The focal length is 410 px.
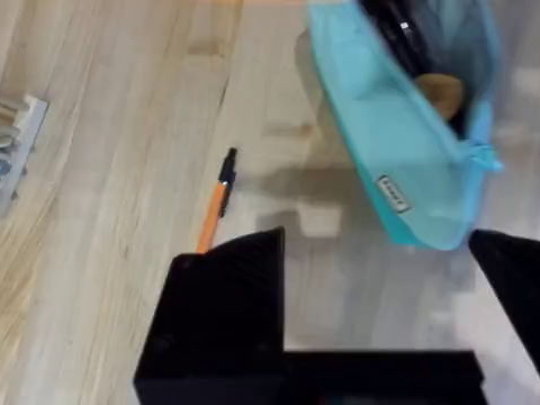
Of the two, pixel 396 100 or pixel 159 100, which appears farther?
pixel 159 100

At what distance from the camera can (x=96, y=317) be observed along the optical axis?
1.278 feet

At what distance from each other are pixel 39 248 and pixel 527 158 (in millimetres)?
454

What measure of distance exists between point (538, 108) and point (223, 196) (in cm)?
28.6

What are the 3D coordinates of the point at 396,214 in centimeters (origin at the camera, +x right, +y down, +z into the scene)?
(10.1, 0.9, 32.4)

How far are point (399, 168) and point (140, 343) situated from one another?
27.8cm

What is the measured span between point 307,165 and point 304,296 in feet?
0.384

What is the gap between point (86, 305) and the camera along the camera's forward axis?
0.392 meters

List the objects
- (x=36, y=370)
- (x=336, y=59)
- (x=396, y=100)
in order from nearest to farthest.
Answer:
(x=396, y=100) < (x=336, y=59) < (x=36, y=370)

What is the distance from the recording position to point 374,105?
30.0 cm

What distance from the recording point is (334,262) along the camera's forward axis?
0.361m

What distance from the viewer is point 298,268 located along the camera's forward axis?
1.197ft

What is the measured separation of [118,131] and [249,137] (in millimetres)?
128

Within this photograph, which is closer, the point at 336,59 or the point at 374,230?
the point at 336,59

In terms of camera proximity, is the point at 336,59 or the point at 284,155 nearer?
the point at 336,59

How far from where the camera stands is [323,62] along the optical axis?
12.78 inches

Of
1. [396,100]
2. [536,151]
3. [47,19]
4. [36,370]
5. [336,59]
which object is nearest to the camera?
[396,100]

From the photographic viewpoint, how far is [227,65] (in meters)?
0.391

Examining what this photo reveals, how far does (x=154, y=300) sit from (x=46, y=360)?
0.120m

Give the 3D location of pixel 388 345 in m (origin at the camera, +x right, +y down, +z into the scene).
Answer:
(0.103, 0.124, 0.349)

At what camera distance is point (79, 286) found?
395mm

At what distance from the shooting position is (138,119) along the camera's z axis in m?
0.400

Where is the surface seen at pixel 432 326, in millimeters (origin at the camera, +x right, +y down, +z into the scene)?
(139, 106, 344)
